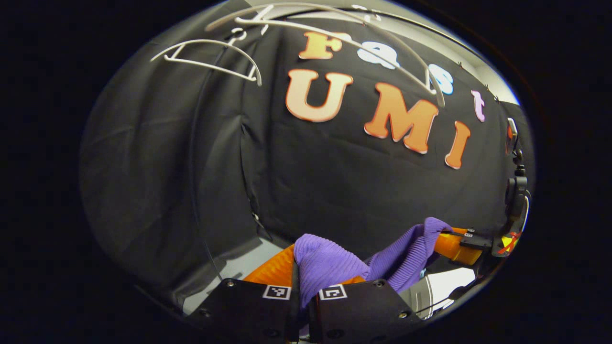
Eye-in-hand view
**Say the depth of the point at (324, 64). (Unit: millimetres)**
636 millimetres

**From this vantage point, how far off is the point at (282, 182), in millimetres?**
946 millimetres

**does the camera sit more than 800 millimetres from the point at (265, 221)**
yes

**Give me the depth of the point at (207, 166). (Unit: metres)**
0.678 metres

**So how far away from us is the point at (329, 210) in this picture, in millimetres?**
882 millimetres

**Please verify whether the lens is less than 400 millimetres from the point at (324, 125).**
no

